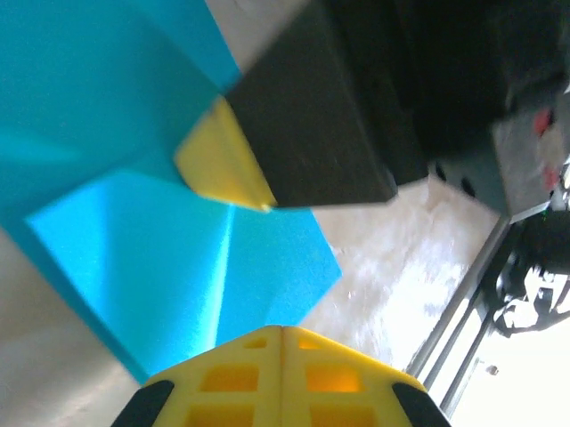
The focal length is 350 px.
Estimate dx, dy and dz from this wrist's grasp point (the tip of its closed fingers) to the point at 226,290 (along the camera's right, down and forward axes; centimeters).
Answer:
(-2.2, -0.5, 4.5)

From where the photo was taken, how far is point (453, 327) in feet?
0.819

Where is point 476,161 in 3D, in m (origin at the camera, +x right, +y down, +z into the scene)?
(0.047, -0.013, 0.083)

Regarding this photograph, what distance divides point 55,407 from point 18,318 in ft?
0.099

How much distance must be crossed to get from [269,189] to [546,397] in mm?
445

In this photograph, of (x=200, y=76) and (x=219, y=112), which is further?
(x=200, y=76)

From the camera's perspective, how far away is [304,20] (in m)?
0.084

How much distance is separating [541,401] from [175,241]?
17.02 inches

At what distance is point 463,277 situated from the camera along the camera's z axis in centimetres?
25.7

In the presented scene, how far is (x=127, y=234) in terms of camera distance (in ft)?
0.376

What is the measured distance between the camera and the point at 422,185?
22.3cm

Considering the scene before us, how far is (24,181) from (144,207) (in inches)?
1.34

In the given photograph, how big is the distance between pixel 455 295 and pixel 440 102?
20.3 centimetres

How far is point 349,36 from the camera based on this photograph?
0.088m

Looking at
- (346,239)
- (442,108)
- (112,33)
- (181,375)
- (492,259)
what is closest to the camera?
(181,375)

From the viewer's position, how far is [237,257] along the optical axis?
141 millimetres

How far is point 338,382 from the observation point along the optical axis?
0.239 ft

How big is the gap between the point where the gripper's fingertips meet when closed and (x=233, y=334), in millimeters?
52

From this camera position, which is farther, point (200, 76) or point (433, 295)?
point (433, 295)

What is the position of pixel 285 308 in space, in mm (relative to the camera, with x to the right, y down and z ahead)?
(3, 41, 156)

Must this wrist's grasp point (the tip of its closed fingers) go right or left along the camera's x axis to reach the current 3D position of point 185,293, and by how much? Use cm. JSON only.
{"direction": "left", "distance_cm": 3.5}

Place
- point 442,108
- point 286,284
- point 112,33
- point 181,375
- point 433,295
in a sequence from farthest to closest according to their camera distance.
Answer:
point 433,295, point 286,284, point 112,33, point 442,108, point 181,375

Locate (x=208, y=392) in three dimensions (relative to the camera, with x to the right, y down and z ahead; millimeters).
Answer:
(-12, 31, 60)

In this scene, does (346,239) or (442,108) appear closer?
(442,108)

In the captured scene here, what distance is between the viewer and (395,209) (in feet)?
0.675

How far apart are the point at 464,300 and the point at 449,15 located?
0.237 m

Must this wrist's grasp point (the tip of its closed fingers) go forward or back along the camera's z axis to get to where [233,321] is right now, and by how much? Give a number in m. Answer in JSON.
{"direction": "forward", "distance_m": 0.046}
